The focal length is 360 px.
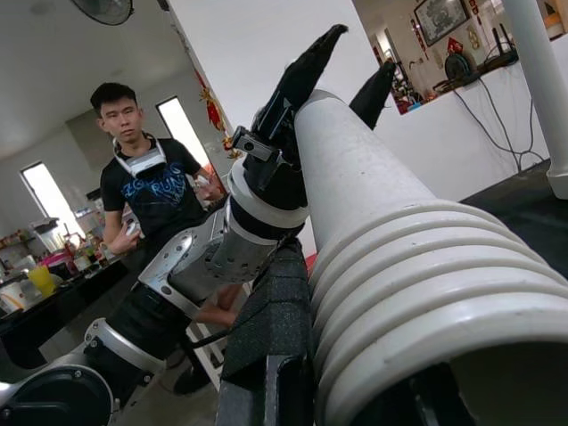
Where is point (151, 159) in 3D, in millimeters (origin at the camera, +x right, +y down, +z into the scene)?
(-526, -209, 1425)

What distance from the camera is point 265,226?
0.242 m

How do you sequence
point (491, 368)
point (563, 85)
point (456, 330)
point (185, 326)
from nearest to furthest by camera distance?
point (456, 330), point (491, 368), point (185, 326), point (563, 85)

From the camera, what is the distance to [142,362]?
0.267m

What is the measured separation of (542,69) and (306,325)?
1.688 ft

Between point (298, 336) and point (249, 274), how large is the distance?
8.13 inches

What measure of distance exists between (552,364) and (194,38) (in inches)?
50.72

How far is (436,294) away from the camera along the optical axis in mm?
61

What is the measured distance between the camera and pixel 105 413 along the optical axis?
0.810ft

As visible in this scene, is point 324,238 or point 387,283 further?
point 324,238

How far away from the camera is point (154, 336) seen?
0.274m

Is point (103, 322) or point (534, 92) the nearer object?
point (103, 322)

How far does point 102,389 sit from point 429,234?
266 mm

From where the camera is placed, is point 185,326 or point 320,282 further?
point 185,326

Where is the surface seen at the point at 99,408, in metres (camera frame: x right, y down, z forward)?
(-0.125, 0.133, 0.245)

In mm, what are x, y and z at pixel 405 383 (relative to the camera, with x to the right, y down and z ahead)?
(19, 27, 58)

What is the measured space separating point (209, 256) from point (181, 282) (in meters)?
0.037

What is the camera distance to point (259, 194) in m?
0.231

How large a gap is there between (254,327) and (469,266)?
4.1 centimetres

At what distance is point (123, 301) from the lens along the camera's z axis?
0.943ft

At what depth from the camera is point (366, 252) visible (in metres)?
0.068

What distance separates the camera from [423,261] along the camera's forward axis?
0.214ft

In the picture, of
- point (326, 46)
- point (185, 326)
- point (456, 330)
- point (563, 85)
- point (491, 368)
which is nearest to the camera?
point (456, 330)
